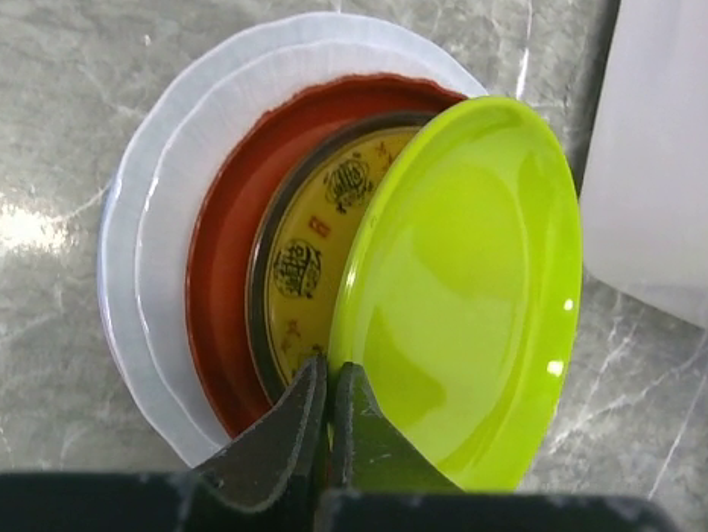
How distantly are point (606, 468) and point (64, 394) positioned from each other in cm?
35.0

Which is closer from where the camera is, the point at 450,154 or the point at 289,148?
the point at 450,154

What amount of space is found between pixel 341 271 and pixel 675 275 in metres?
0.19

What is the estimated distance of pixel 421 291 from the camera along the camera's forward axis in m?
0.20

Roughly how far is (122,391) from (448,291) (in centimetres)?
14.9

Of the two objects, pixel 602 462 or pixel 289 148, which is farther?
pixel 602 462

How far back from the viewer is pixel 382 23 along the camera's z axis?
0.25m

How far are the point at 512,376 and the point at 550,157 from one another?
89 millimetres

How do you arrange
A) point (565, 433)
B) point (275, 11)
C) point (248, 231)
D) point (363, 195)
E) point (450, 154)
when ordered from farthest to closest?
1. point (565, 433)
2. point (275, 11)
3. point (363, 195)
4. point (248, 231)
5. point (450, 154)

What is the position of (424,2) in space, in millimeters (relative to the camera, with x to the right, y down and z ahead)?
(39, -145, 336)

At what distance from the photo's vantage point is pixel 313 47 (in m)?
0.23

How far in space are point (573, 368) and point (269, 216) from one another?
0.860 feet

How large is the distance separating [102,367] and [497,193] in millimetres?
178

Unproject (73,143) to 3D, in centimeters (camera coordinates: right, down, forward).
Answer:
(-11.6, -5.0, 25.0)

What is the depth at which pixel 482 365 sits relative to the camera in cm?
23.1

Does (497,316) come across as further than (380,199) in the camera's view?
Yes

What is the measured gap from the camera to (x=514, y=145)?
212mm

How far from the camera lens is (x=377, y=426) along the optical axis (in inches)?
3.87

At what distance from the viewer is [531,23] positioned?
374mm

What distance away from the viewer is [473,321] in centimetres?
22.3

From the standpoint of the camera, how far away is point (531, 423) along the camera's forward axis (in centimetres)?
24.1

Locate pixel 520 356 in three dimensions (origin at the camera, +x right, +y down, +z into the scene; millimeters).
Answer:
(70, 38, 246)

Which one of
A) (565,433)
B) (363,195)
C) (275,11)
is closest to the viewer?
(363,195)
